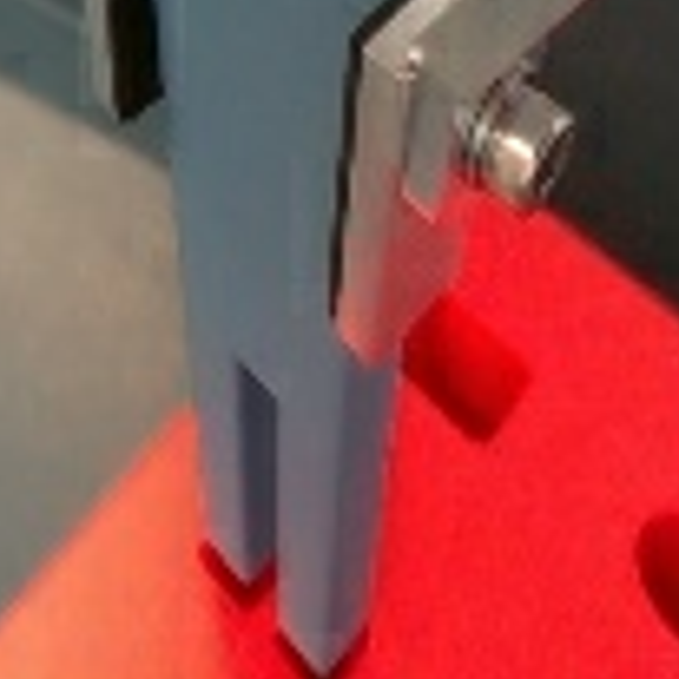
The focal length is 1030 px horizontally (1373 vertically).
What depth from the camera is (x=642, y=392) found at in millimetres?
280

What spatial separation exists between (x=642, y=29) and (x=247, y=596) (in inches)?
6.53

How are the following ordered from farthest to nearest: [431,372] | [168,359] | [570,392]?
[168,359] → [431,372] → [570,392]

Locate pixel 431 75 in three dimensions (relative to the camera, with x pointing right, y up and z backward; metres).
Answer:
(0.009, 0.020, -0.106)

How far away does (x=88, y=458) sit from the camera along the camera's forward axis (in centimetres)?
32.2

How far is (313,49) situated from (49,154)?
0.278 metres

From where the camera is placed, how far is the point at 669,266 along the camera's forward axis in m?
0.337

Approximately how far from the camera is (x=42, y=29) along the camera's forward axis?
40.7 centimetres

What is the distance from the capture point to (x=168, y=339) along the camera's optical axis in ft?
1.127

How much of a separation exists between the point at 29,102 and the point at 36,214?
0.142 feet

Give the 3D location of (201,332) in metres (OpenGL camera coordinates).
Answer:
(-0.026, 0.001, -0.188)

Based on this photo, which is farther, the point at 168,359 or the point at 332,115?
the point at 168,359

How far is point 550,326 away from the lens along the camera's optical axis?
0.289m

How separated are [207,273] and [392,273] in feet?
0.175

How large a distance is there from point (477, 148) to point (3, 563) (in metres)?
0.239

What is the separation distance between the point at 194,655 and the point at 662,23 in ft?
0.604

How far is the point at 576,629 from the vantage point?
25.0cm

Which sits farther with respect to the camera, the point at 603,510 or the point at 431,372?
the point at 431,372

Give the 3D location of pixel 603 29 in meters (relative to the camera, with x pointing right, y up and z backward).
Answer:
(0.076, 0.068, -0.311)

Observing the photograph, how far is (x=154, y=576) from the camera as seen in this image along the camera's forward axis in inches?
9.92

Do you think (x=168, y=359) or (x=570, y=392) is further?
(x=168, y=359)

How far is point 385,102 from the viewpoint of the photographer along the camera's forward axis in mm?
110

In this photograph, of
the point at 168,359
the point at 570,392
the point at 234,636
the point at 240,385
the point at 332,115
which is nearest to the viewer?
the point at 332,115
